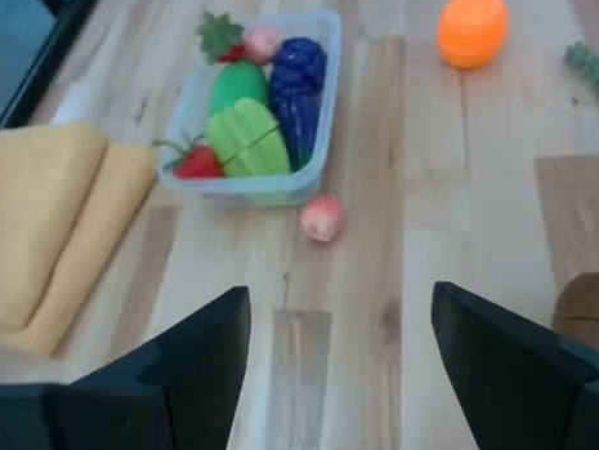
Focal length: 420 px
Query: Up or down from the gripper's aim in the wrist cam: how far to the orange (inches)?
Result: Up by 4.0 inches
Query: I want to know how far the small pink fruit seen at (323, 214) is from the camera. Use inches.
Result: About 11.0 inches
Query: Is the orange right of the gripper or left of it?
Result: Right
Query: How far must the end effector move forward until its tips are level with the orange (inches)?
Result: About 9.7 inches
Query: Does the ray from the fingers go within 2 inches of the small pink fruit seen at (323, 214)? (yes/no)
Result: Yes
